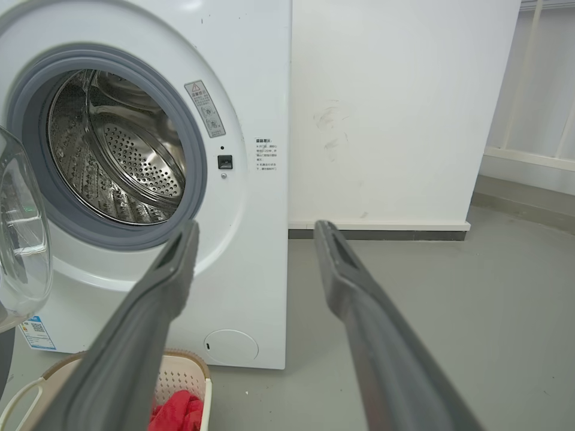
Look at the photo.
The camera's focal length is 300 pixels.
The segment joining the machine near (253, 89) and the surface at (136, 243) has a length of 342 mm.
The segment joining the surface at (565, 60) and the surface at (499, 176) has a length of 533 mm.
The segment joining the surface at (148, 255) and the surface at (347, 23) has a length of 841 mm.
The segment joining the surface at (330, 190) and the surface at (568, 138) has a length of 1093 mm.
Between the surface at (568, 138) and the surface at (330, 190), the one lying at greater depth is the surface at (568, 138).
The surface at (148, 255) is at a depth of 524 mm.
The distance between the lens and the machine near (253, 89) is 391 mm.
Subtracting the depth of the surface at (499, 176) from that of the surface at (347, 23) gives -682 mm.
